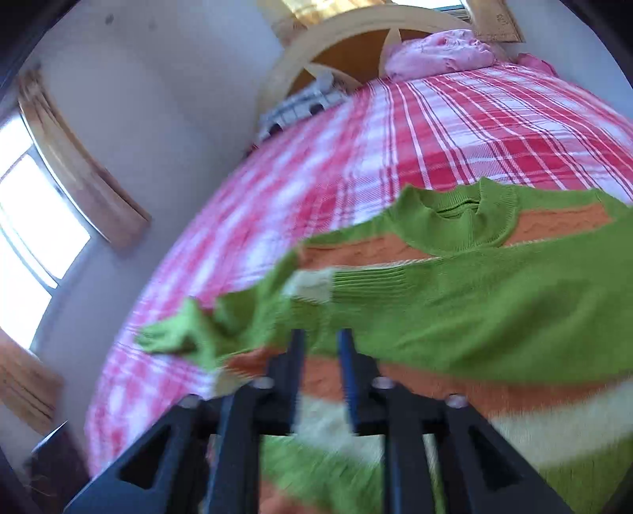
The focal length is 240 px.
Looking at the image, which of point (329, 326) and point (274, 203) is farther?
point (274, 203)

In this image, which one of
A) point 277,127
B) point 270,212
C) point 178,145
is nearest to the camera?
point 270,212

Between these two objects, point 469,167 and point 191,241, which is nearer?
point 469,167

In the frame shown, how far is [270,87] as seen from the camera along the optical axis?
1.32 metres

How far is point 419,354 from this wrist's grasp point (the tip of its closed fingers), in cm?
6.9

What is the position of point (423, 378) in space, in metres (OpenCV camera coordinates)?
(0.066, 0.068, 0.133)

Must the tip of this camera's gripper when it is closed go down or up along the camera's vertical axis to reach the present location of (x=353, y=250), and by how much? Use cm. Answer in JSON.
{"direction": "up", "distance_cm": 5.8}

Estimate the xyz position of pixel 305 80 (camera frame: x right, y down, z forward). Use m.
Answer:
(-0.086, -1.265, 1.237)

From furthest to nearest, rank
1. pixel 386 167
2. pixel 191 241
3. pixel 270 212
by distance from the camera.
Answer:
pixel 191 241
pixel 270 212
pixel 386 167

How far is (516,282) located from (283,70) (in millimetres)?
1773

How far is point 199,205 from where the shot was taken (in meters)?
1.64

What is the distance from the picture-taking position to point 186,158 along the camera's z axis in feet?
5.17

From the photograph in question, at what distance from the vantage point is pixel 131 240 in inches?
44.82

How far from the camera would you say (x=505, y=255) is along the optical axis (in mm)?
142

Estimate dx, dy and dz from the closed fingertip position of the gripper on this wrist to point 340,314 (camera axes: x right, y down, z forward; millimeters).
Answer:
(17, -1, 70)

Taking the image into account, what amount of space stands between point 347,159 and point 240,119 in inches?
65.49

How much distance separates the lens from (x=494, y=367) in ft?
0.35

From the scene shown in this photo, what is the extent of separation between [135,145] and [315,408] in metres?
1.95

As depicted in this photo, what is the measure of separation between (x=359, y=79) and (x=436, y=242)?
1538 mm

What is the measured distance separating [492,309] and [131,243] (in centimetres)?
161.8

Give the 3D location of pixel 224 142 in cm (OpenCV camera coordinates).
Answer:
(-81.2, -110.6, 176.7)

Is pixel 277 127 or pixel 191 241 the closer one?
pixel 191 241

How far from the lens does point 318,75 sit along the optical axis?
1.19m

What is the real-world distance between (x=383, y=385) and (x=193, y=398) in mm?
64

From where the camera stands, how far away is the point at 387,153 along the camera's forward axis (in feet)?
1.22

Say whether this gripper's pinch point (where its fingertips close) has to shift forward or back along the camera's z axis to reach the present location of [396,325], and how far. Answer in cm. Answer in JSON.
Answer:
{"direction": "forward", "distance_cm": 4.0}

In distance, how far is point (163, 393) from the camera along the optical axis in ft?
0.88
